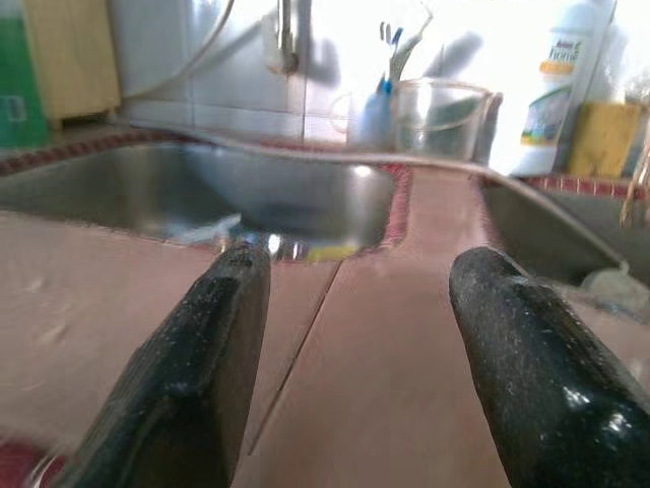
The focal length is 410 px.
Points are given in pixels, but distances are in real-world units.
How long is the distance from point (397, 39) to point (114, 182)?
0.41 meters

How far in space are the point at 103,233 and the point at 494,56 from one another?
51.2 cm

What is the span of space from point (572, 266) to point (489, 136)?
0.637 feet

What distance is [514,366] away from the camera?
6.9 centimetres

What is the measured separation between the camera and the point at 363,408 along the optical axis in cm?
14.3

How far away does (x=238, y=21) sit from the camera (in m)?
0.59

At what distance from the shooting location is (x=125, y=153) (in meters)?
0.56

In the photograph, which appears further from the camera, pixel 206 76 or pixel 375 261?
pixel 206 76

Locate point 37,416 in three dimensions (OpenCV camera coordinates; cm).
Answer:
(-9.3, 5.7, 13.2)

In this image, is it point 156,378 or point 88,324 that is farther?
point 88,324

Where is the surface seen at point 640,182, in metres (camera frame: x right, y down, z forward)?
(0.383, -0.069, 0.491)

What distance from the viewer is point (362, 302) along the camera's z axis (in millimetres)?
207

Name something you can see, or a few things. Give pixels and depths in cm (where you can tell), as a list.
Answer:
- white bottle [558, 80]: 45.0 cm
- clear jug [442, 116]
- thin hose [406, 161]: 50.6 cm
- yellow sponge [602, 137]: 50.5 cm

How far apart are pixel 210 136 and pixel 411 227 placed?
378mm

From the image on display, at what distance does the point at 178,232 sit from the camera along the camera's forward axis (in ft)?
2.00

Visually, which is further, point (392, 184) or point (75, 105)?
point (75, 105)

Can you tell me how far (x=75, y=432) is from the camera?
0.419 ft

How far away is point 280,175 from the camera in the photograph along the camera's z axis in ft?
1.86
